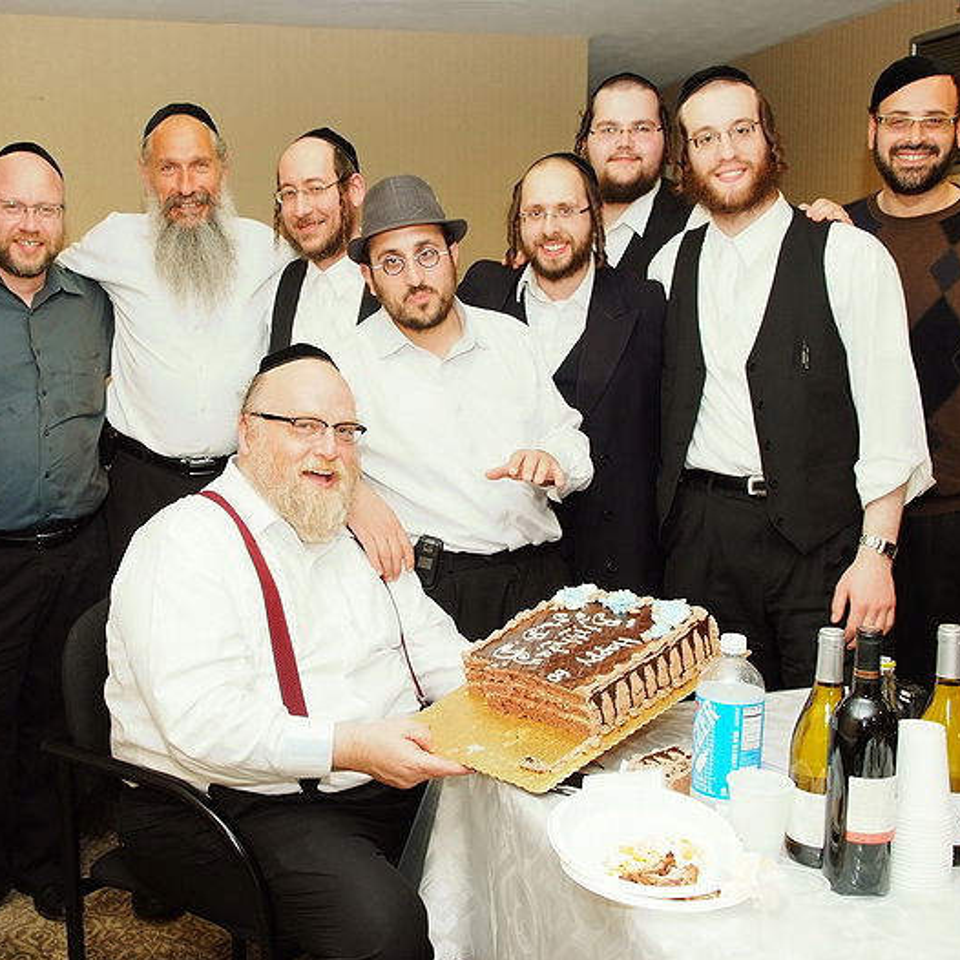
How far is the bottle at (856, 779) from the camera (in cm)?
143.8
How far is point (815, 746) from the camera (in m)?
1.475
